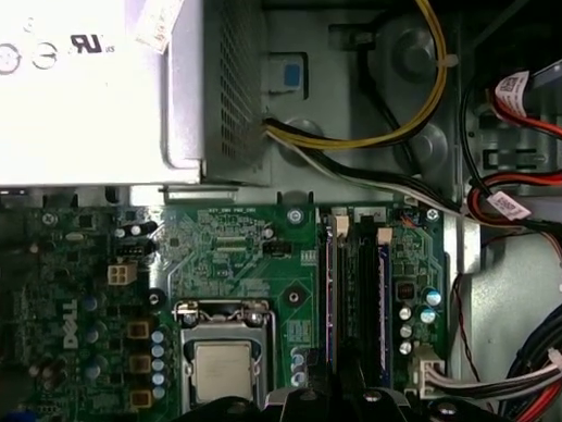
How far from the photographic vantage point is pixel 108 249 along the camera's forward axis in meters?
0.236

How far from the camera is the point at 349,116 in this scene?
23.5 cm

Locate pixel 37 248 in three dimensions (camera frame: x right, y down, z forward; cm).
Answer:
(-12.9, 2.0, 23.5)

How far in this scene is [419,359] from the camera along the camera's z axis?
207mm

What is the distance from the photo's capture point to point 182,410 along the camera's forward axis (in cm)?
23.3

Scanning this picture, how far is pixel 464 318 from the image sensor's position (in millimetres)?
237

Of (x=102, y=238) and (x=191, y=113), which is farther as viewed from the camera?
(x=102, y=238)

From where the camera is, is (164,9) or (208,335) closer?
(164,9)

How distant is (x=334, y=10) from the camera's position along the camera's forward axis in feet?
0.766

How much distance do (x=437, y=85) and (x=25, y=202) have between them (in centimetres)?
22.0

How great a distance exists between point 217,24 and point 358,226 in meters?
0.143

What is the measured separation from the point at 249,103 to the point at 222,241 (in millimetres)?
93

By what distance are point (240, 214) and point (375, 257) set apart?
0.242ft

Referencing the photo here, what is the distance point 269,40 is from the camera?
0.236 metres

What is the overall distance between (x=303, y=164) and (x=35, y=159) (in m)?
0.160

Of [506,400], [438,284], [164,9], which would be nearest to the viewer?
[164,9]

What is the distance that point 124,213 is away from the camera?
0.771 feet

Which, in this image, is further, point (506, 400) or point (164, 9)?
point (506, 400)

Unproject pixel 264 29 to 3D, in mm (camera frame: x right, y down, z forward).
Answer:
(-8, -93, 219)

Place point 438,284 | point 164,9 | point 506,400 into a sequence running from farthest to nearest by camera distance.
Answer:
point 438,284
point 506,400
point 164,9

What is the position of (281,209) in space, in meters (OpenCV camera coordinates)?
(0.000, -0.001, 0.230)

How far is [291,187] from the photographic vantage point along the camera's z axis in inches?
9.36

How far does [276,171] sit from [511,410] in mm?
158
